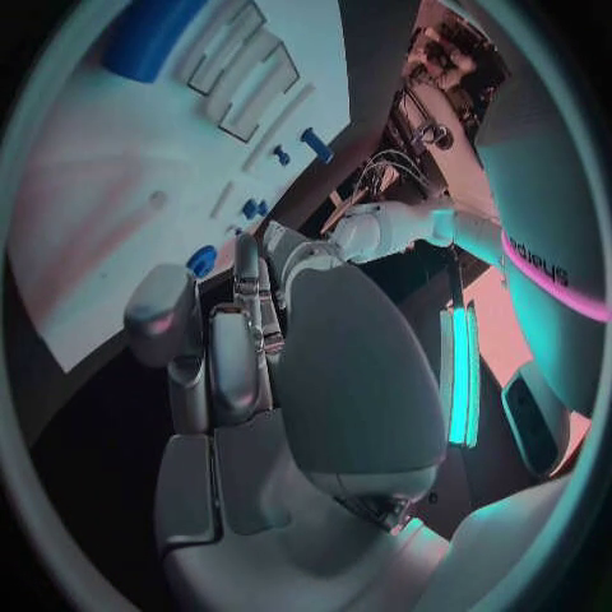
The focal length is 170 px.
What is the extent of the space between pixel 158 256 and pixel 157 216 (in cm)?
5.8

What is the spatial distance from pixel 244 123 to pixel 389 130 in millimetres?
596

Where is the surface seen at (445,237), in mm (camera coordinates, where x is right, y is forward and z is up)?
(451, 411, 171)

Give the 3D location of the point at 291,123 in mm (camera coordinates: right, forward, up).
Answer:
(-12, 156, 169)

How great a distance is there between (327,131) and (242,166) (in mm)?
159

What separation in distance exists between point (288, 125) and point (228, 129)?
0.092 m

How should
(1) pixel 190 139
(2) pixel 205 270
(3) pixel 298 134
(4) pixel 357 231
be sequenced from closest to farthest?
(1) pixel 190 139, (3) pixel 298 134, (2) pixel 205 270, (4) pixel 357 231

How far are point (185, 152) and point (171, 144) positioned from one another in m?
0.016

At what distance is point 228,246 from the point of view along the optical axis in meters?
0.321

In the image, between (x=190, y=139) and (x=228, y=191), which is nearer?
(x=190, y=139)

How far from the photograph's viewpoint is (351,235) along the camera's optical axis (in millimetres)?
417

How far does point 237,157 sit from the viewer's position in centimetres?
15.2

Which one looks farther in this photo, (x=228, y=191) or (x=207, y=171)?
(x=228, y=191)

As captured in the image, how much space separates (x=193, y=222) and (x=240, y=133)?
111 mm

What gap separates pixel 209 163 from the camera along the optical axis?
13.0 centimetres

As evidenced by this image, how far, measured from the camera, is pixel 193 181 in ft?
0.427

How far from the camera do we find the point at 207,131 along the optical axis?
10.0cm

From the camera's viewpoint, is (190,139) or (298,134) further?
(298,134)

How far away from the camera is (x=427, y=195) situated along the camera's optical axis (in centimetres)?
51.4

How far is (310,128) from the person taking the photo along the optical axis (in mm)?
187

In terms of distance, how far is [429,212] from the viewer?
409mm

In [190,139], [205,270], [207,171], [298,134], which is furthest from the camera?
[205,270]

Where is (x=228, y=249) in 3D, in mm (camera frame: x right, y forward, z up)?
(-150, 330, 94)
